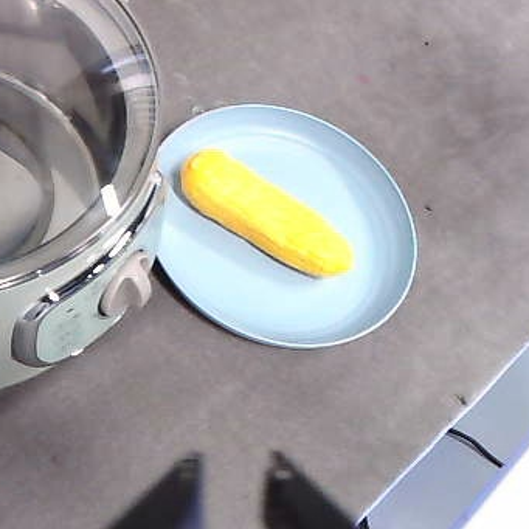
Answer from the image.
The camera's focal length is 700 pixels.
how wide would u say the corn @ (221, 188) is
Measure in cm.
4.2 centimeters
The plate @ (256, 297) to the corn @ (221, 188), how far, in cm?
7.7 centimeters
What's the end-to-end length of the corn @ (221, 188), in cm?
13.5 centimeters
